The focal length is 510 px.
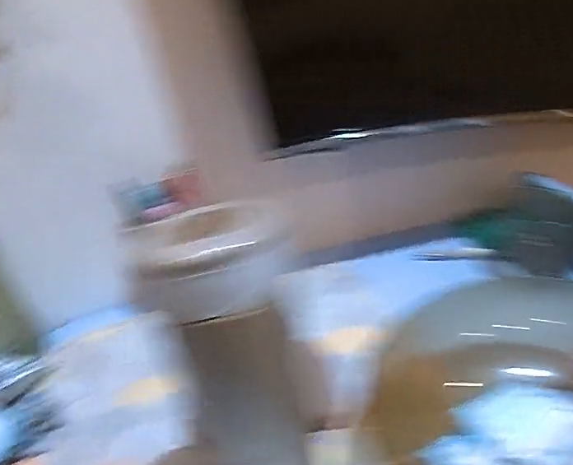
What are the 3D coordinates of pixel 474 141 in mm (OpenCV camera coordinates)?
(254, -138, 661)

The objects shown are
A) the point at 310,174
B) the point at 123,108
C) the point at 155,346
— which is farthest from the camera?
the point at 310,174

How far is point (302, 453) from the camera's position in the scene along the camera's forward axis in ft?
0.884

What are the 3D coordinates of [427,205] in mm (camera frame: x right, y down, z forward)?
(193, -45, 687)

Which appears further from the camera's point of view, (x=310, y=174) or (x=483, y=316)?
(x=310, y=174)

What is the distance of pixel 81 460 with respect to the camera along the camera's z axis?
383 mm

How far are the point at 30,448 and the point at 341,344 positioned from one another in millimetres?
316

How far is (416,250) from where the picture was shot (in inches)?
24.87

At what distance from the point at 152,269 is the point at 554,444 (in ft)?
0.749

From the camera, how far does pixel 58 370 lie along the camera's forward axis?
1.713ft

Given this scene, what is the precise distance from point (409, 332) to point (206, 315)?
201 millimetres

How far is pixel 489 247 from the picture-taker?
1.955ft

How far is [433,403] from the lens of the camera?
34.9 cm

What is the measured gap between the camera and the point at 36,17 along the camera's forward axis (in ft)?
1.686

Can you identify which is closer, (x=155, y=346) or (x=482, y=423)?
(x=482, y=423)

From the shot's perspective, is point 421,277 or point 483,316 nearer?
point 483,316

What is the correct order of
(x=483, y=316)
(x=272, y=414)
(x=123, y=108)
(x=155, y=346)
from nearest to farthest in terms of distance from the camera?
(x=272, y=414)
(x=483, y=316)
(x=155, y=346)
(x=123, y=108)

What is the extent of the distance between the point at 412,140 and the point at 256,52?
25.3cm

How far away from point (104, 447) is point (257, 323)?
0.259 meters

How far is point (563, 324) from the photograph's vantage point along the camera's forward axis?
381mm

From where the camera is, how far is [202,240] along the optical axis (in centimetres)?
23.2

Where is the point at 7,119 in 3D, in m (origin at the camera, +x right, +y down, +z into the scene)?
(-0.325, -0.161, 0.548)

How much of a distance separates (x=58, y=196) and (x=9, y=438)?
0.313m
